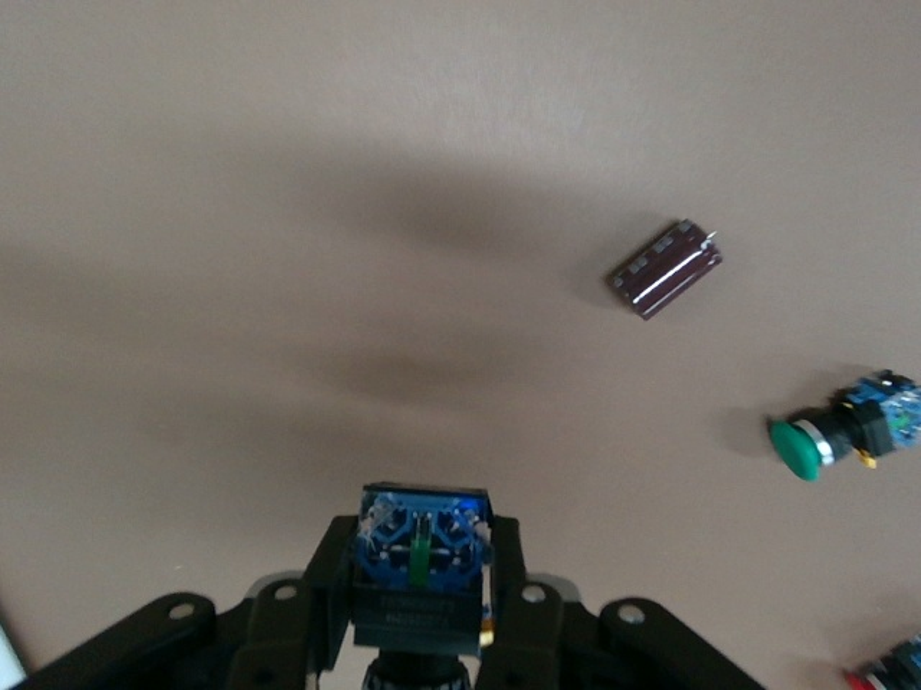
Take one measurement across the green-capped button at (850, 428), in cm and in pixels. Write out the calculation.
Real size ≈ 4.3 cm
Opposite edges: (836, 395), (866, 463)
Size in the image = √((866 − 836)² + (463 − 395)²) = 74 px
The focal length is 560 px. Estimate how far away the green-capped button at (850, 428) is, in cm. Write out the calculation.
Distance = focal length × real size / size in the image = 560 × 4.3 / 74 = 32.5 cm
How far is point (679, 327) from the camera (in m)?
0.325
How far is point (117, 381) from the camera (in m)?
0.344
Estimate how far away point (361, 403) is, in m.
0.345
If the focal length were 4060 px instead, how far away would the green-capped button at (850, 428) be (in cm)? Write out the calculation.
Distance = focal length × real size / size in the image = 4060 × 4.3 / 74 = 235.9 cm
